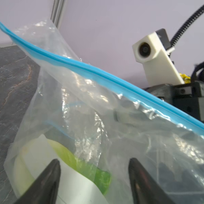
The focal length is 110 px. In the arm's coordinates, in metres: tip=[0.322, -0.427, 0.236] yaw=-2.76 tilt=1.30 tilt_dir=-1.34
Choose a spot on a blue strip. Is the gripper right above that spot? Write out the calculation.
Blue strip: at (104, 72)
Where the gripper would land: (42, 201)
Offset right in the image ≈ -0.015 m (measured parallel to the ground, though from here the point appears right of the landing spot)
Offset up in the image ≈ 0.048 m
Image right, in the arm's axes = (cos(yaw), sin(yaw)) = (cos(-2.76), sin(-2.76)) = (-0.928, -0.372)
Image up, in the arm's axes = (-sin(yaw), cos(yaw)) = (0.372, -0.928)
Move = offset right × image right + offset up × image up = -0.015 × (-0.928, -0.372) + 0.048 × (0.372, -0.928) = (0.032, -0.039) m
New position = tip + move = (0.322, -0.427) + (0.032, -0.039) = (0.354, -0.466) m
Length of the move = √(0.032² + (-0.039)²) = 0.050 m
Lined up (within 0.02 m)? 0.050 ≥ 0.02, so no
